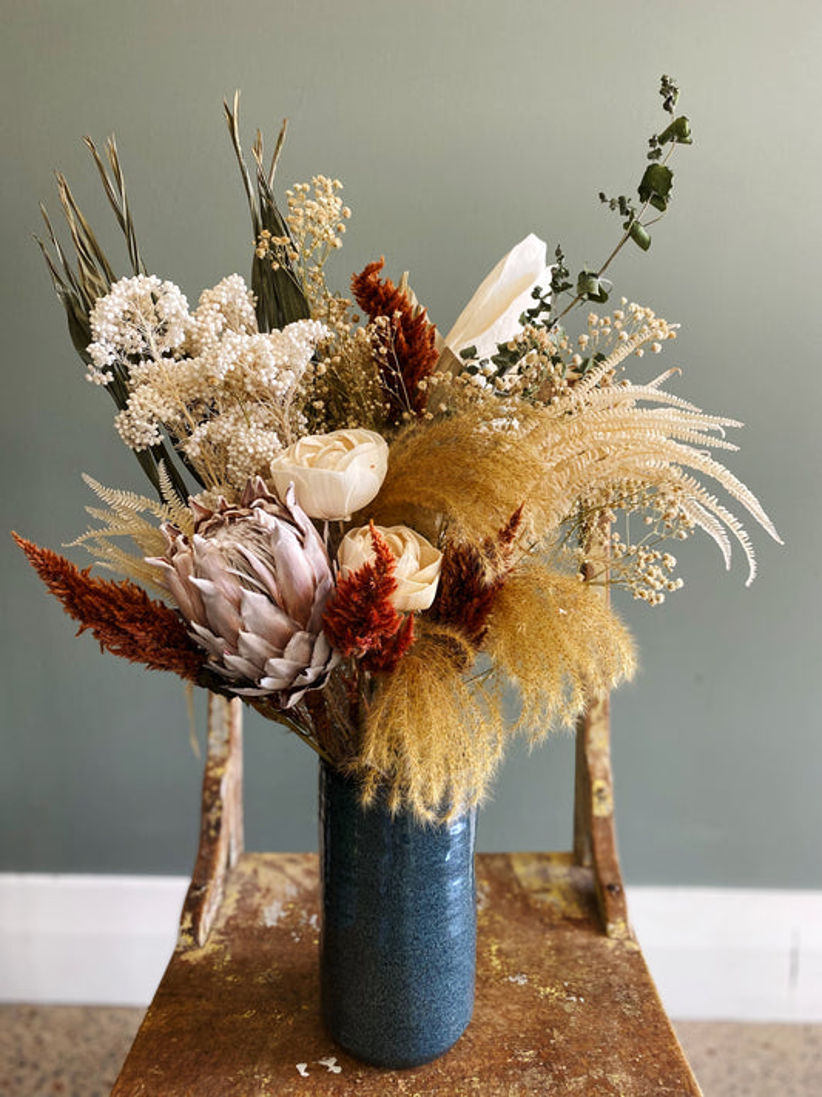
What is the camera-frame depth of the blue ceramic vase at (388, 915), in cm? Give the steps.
Opposite edges: (386, 806), (386, 1068)
Physical size across the line of sight ≈ 19.7 cm
Size in pixels = 1068 - 806 = 262 px
Focal length ≈ 890 px
Distance = focal length · physical size / size in pixels = 890 · 19.7 / 262 = 66.9 cm
